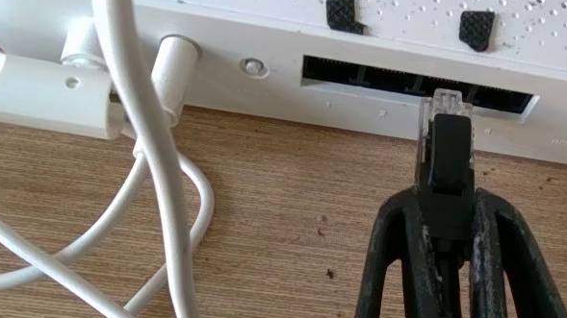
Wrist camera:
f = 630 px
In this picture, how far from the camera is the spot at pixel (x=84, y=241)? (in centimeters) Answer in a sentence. Its depth is about 13.0cm.
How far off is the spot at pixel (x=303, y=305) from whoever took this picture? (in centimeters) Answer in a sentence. It's roughly 14.2cm from the lens.
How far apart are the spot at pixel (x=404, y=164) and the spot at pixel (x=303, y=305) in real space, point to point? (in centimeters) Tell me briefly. Around 4.7cm.
